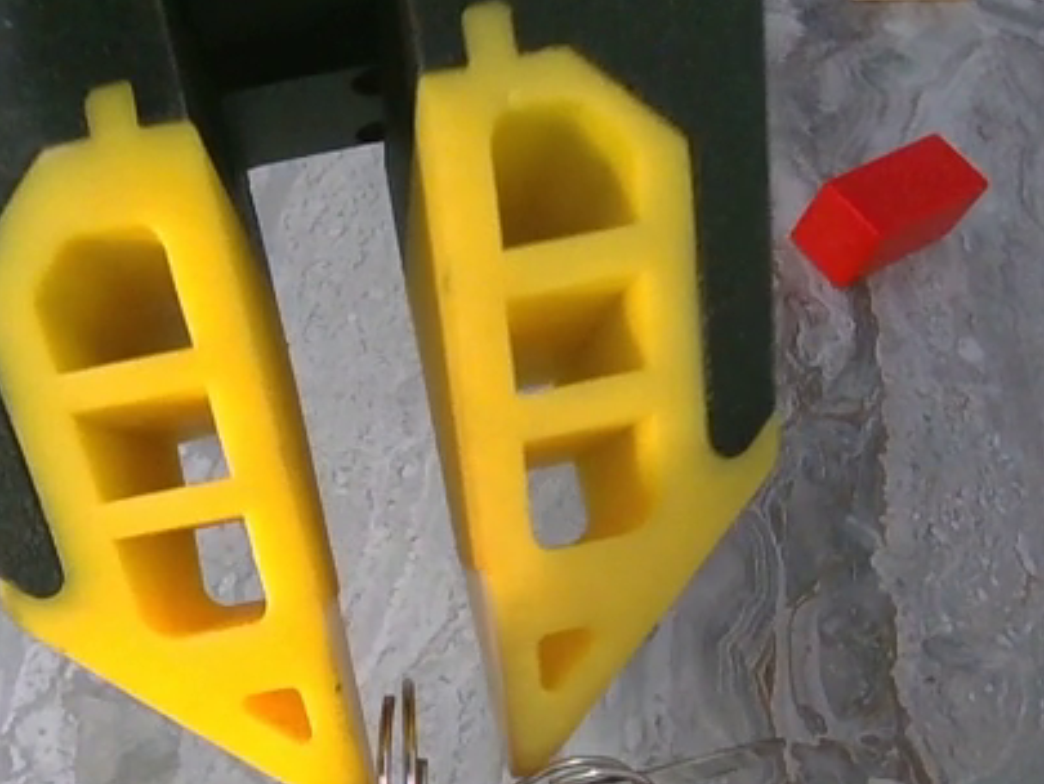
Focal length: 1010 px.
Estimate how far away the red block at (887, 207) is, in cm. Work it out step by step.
Real size ≈ 6.7 cm
Opposite edges: (805, 251), (969, 164)
Size in the image = √((969 − 805)² + (251 − 164)²) = 186 px
Distance = focal length × real size / size in the image = 1010 × 6.7 / 186 = 36.4 cm
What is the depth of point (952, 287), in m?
0.381
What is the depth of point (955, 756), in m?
0.296
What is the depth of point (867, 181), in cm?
35.9
